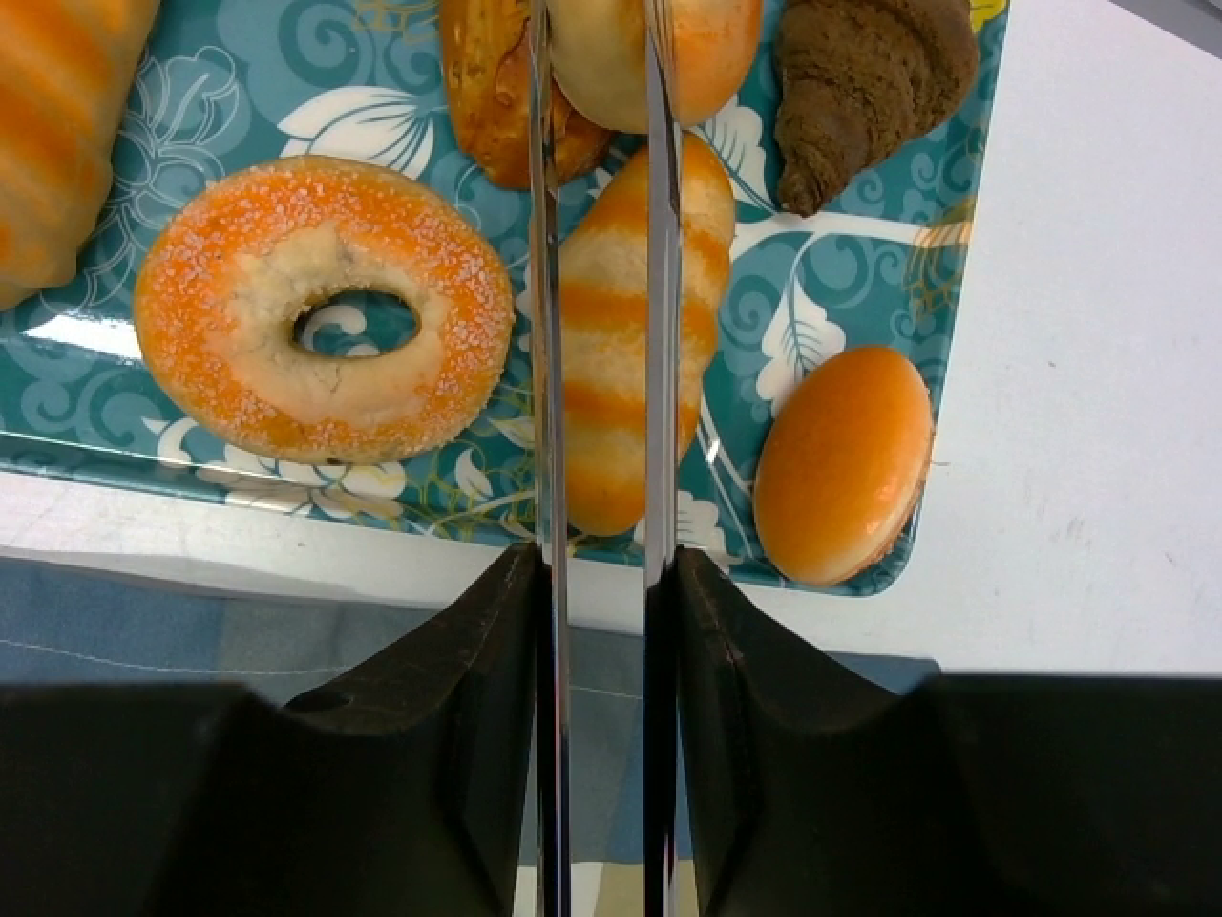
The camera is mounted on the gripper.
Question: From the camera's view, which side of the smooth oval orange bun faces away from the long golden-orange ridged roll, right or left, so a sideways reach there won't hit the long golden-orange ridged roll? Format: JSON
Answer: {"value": "right"}

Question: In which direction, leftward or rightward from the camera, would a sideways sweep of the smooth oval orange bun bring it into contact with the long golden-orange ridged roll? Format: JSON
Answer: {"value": "leftward"}

